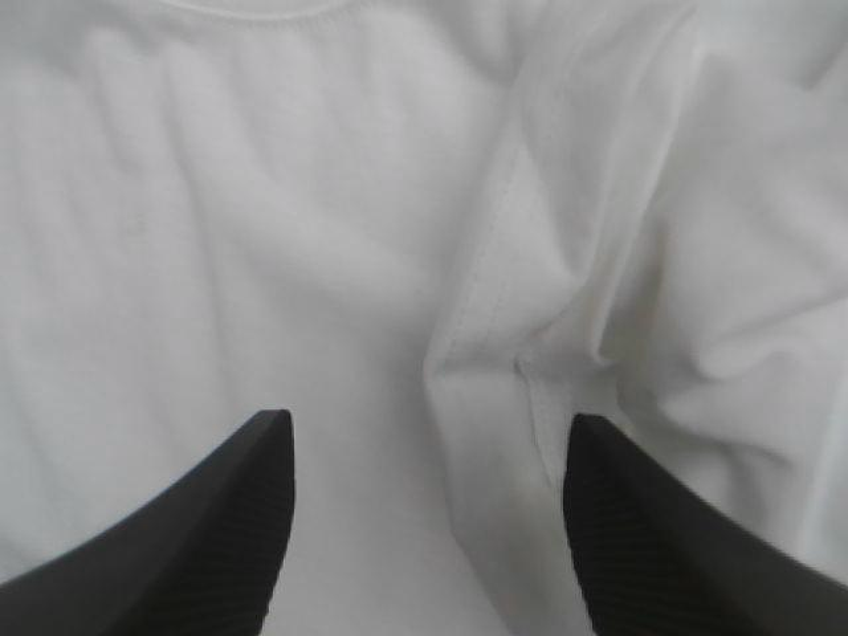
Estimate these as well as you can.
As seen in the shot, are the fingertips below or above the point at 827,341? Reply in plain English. In the shot, the fingertips are below the point at 827,341.
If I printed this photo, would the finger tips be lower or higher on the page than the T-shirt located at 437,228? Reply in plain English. In the photo, the finger tips appear lower than the T-shirt located at 437,228.
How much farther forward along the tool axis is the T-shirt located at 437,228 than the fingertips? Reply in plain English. Projected onto the approach axis, the distance from the fingertips to the T-shirt located at 437,228 comes to 46 mm.
